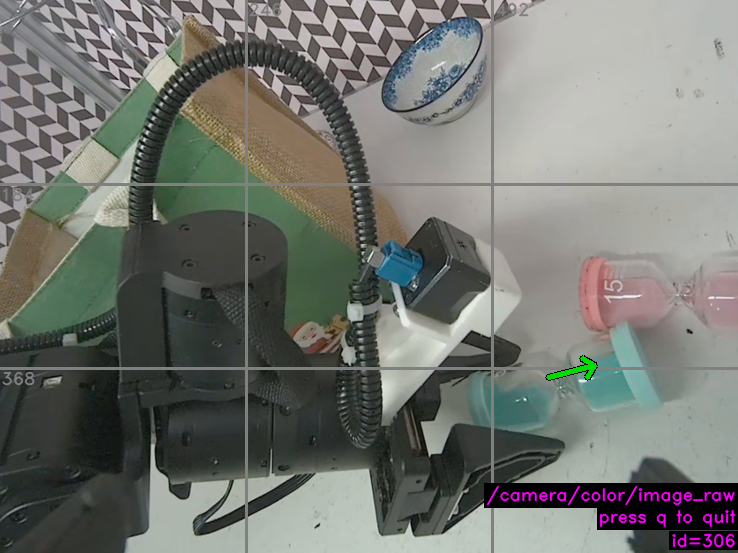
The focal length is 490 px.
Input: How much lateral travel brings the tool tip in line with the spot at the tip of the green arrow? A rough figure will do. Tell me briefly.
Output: 13 cm to the right or so.
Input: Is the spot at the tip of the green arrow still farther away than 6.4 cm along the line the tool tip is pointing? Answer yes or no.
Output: Yes.
